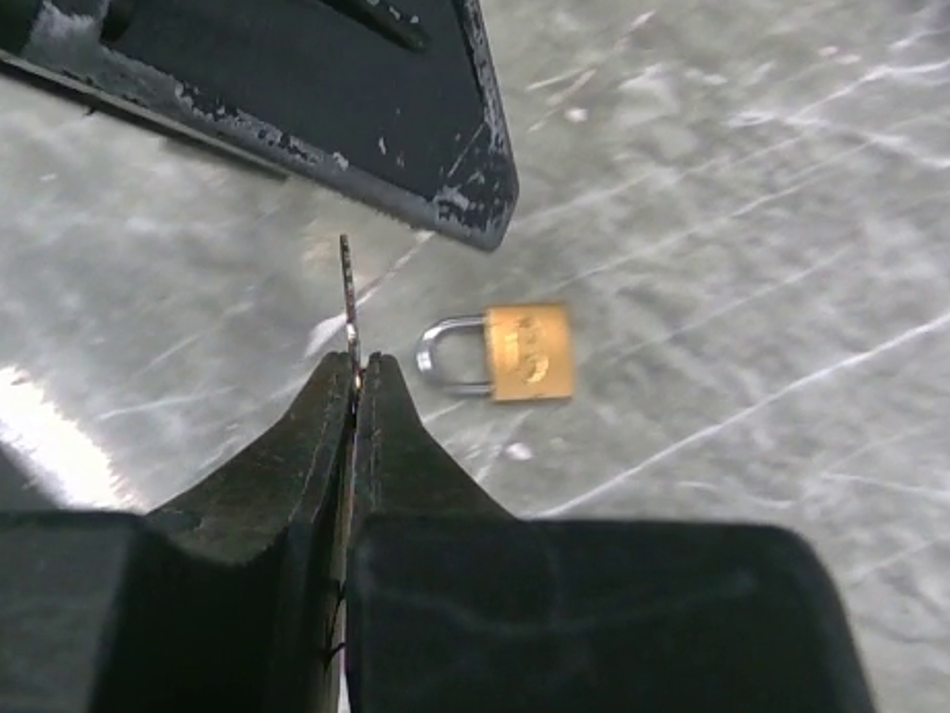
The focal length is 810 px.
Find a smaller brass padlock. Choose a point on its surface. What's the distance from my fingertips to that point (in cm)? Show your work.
Where the fingertips would meet: pixel (358, 374), depth ~ 14.9 cm
Smaller brass padlock: pixel (530, 361), depth ~ 30.8 cm
Ahead = object depth - fingertip depth = 30.8 - 14.9 = 15.9 cm
Right of the fingertips ~ 6.0 cm
Down from the fingertips ~ 1.5 cm
Total distance = sqrt(ahead**2 + right**2 + down**2) = sqrt(15.9**2 + 6.0**2 + 1.5**2) = 17.1 cm
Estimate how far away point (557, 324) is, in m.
0.313
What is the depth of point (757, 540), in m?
0.034
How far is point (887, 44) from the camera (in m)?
0.361
